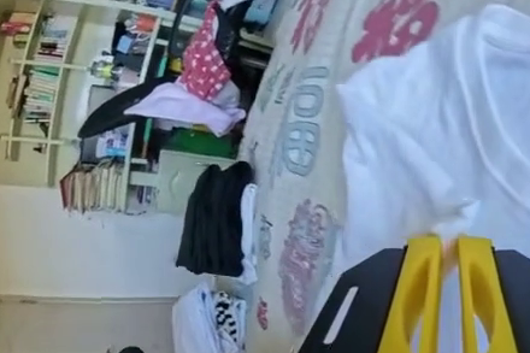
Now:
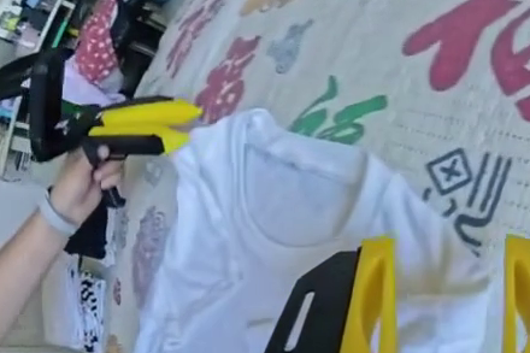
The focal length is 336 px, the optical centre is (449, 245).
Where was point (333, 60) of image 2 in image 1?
out of view
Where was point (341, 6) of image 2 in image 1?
out of view
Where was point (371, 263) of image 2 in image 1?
moved
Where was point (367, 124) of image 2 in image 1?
out of view
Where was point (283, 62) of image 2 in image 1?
out of view
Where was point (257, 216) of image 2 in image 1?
out of view
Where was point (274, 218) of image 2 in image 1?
out of view
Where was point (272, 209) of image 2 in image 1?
out of view
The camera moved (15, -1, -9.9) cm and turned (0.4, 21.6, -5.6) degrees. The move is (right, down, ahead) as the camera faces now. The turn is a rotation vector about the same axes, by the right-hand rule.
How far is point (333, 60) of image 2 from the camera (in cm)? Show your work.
Match in image 1: out of view, so can't triangulate
Depth ≈ 24.4 cm
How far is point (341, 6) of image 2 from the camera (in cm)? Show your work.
Match in image 1: out of view, so can't triangulate
Depth ≈ 25.4 cm
